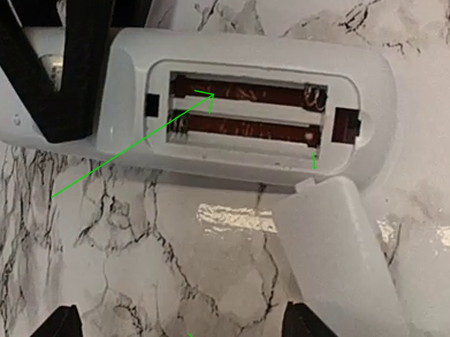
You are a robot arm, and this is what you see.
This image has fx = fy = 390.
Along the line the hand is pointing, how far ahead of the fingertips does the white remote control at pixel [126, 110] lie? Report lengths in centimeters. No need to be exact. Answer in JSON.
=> {"estimate_cm": 4}
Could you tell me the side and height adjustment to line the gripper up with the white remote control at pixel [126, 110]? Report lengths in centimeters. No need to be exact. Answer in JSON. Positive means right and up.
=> {"right_cm": -2, "up_cm": 4}
